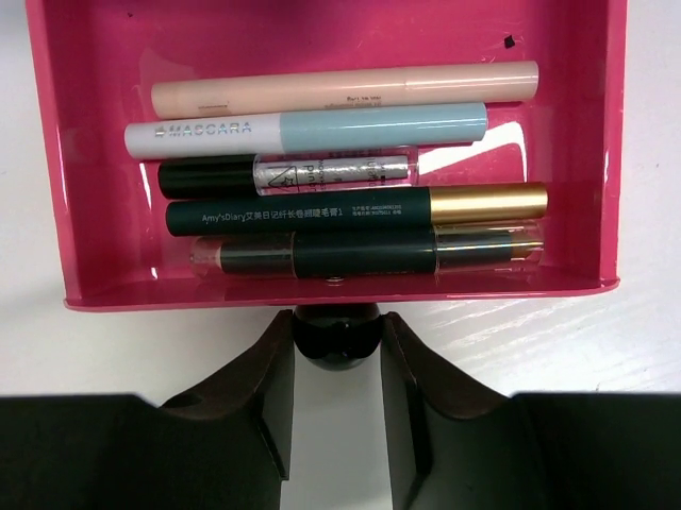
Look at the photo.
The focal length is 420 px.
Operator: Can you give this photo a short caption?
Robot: A gripper holds the dark knob of a bright pink drawer with five cosmetic tubes and sticks inside.
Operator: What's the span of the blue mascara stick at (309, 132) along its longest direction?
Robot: about 12.8 cm
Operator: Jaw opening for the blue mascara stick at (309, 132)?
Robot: about 1.4 cm
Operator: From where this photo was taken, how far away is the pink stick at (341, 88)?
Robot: about 14.6 cm
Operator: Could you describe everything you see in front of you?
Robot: I see a bright pink drawer with a dark round knob, which my two black gripper fingers are closed around. Inside it, five slim cosmetic tubes and sticks lie side by side: a peachy pink one, a white and light blue one marked MASCARA, one with a black cap and a clear tube, a dark green one with a gold end, and a dark one with clear caps at both ends.
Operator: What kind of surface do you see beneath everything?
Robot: It is a white or very pale surface, with faint grain-like streaks visible on the right.
